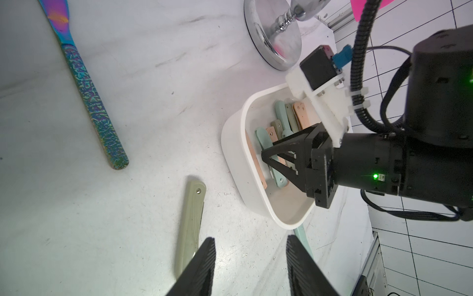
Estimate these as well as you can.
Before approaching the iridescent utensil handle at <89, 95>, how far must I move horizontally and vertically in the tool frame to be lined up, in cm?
Left by 13.2 cm; up by 6.2 cm.
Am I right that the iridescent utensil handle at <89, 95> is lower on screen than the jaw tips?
No.
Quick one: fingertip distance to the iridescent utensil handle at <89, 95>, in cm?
16.8 cm.
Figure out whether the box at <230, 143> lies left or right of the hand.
Left.
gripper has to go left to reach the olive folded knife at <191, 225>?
Yes.
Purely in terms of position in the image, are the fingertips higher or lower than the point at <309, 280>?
Higher.
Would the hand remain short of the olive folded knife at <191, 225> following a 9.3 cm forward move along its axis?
No.
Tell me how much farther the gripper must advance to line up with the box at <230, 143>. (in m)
0.113 m.
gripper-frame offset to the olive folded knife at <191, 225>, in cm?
Left by 5.7 cm; down by 6.1 cm; forward by 6.1 cm.
